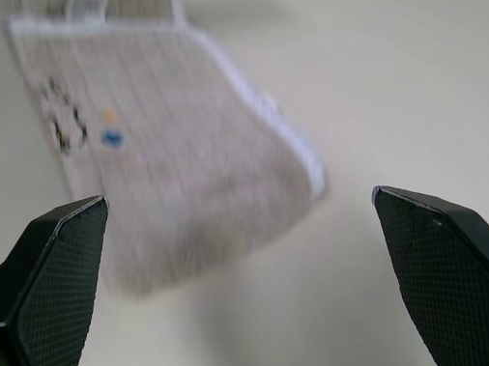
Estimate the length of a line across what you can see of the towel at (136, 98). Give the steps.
Physical size ~ 13.8 cm
Edges: (46, 137), (228, 59)
Apparent size = sqrt((228 - 46)**2 + (137 - 59)**2) = 198 px
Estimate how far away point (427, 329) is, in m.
0.08
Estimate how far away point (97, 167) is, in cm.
21.3
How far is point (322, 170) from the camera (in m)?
0.22
